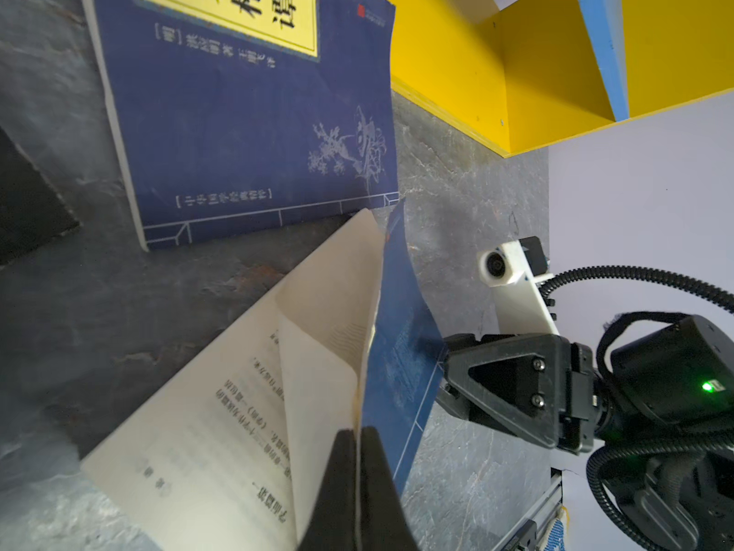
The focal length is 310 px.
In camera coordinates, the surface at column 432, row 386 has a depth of 19.1 centimetres.
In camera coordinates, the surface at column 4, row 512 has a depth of 9.6 centimetres.
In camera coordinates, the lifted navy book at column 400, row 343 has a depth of 17.5 centimetres.
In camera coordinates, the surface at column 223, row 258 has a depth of 15.3 centimetres.
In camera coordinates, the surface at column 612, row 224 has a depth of 67.0 centimetres.
